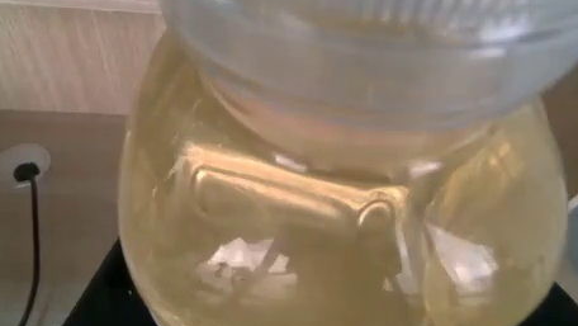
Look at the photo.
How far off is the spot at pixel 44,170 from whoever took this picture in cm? Close to 43.1 centimeters.
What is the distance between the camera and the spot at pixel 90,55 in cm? Looks like 41.3 centimeters.
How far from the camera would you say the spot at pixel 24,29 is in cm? Around 38.7 centimeters.
